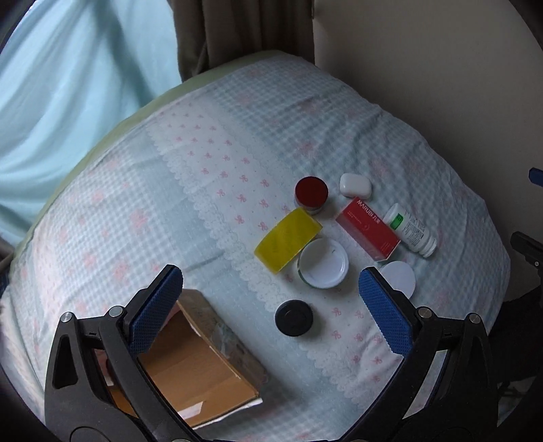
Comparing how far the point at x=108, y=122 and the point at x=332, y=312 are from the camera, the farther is the point at x=108, y=122.
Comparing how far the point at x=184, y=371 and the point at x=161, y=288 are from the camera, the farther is the point at x=184, y=371.
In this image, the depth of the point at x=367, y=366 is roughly 0.238 metres.
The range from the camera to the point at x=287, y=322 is 0.247 metres.
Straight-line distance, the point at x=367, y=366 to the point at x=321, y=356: 0.084 metres.
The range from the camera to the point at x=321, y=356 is 0.257 metres.
